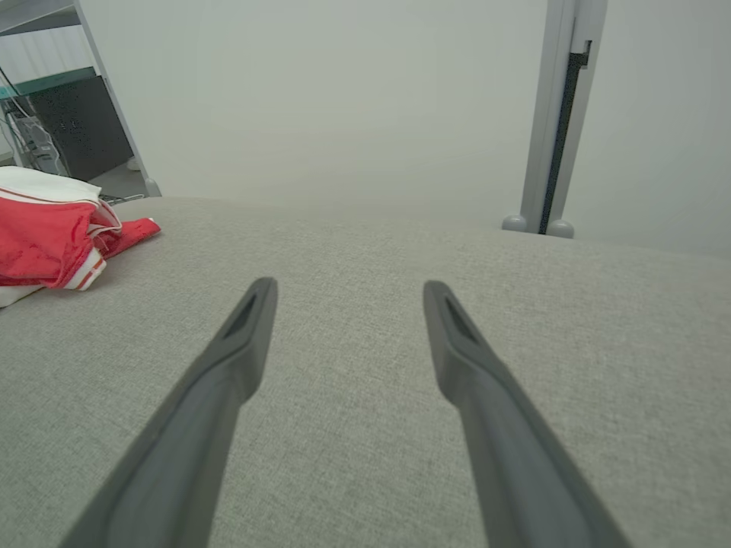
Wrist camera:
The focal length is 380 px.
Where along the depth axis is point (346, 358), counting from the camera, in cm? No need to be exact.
About 24 centimeters from the camera.
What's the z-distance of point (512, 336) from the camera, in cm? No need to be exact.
I'd estimate 24 centimeters.
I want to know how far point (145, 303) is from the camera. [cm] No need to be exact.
I'd estimate 31 centimeters.
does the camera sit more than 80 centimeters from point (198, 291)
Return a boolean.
False
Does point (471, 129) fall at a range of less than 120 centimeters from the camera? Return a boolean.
True
